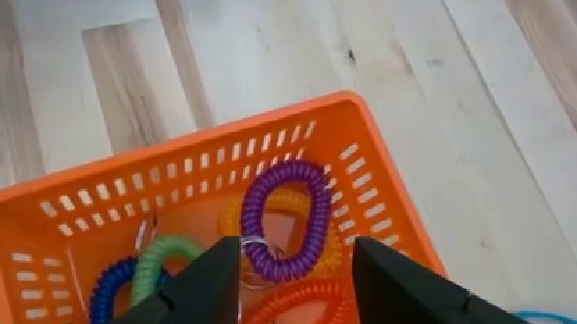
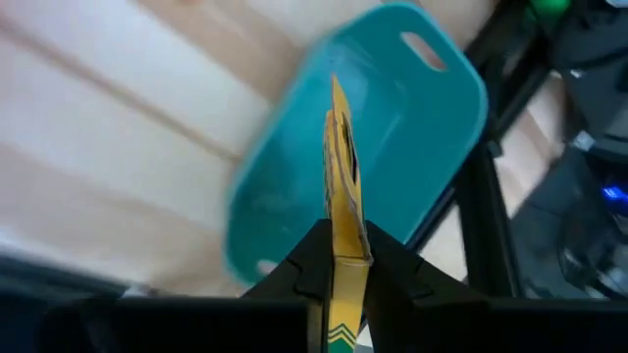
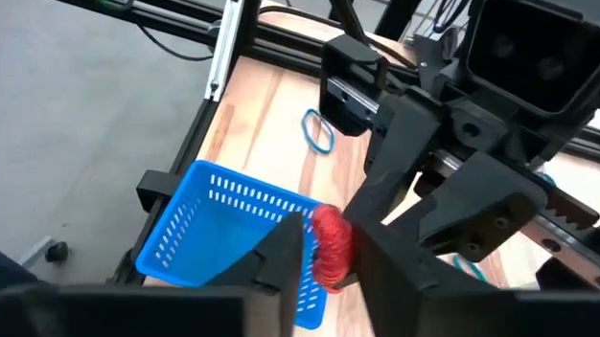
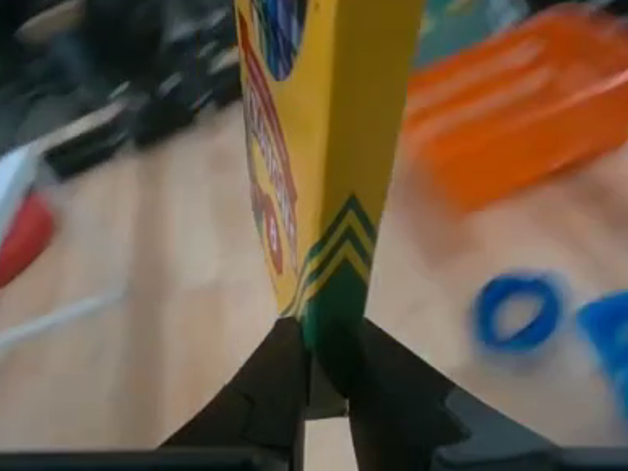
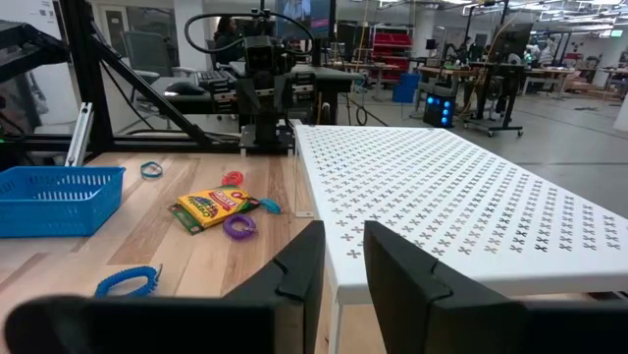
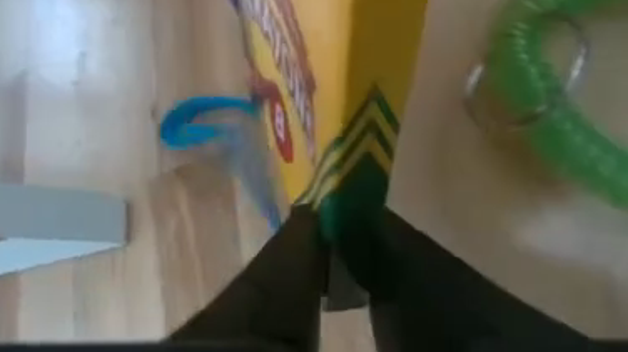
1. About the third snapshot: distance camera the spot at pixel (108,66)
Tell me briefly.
Around 1480 mm.
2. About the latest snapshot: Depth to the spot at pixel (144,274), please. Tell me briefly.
The camera is 173 mm from the spot at pixel (144,274).
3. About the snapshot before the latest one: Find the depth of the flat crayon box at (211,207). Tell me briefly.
Estimated at 459 mm.
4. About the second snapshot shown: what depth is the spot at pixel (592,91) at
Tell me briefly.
275 mm.
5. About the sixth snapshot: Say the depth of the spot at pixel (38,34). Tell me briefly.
The depth is 248 mm.
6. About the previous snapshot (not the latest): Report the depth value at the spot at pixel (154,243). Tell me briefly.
Close to 401 mm.
